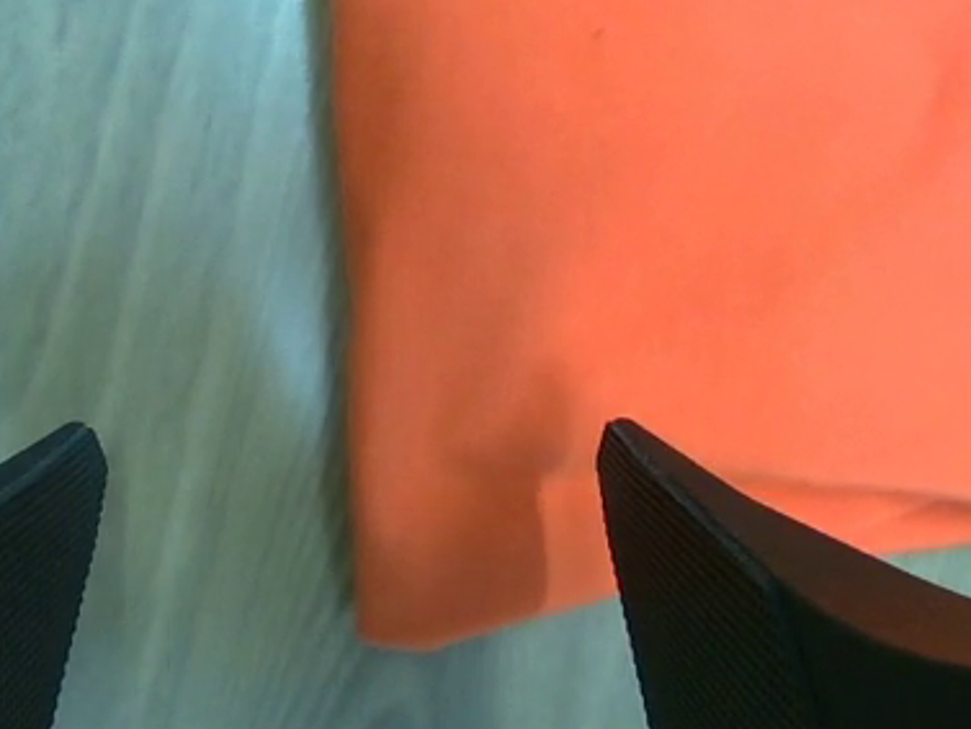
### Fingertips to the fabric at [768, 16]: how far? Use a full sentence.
The fabric at [768, 16] sits 11.0 cm from the gripper's fingertips.

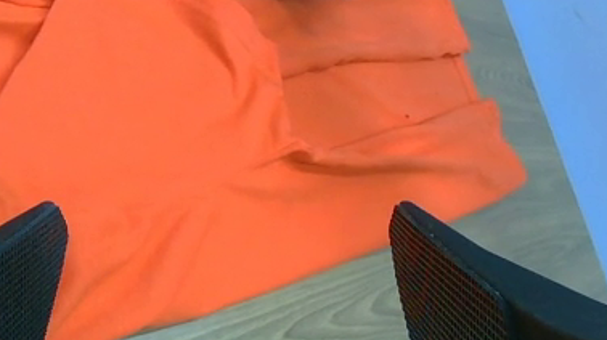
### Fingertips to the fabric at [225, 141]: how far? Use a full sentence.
The fabric at [225, 141] sits 24.2 cm from the gripper's fingertips.

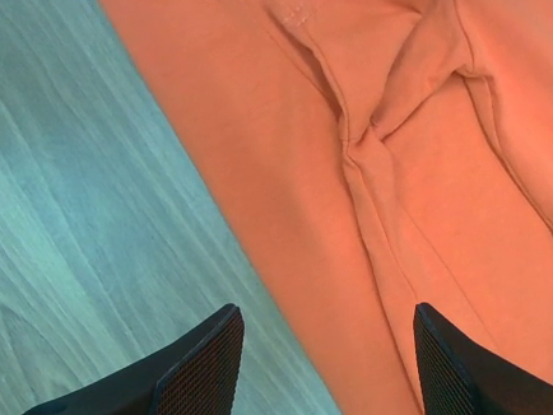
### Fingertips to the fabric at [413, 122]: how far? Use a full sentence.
The fabric at [413, 122] sits 14.8 cm from the gripper's fingertips.

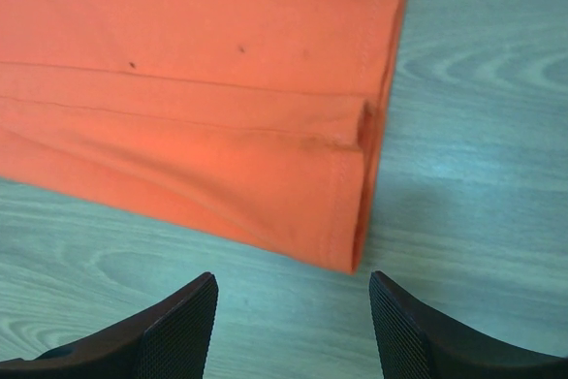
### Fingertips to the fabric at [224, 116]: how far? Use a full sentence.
The fabric at [224, 116] sits 13.4 cm from the gripper's fingertips.

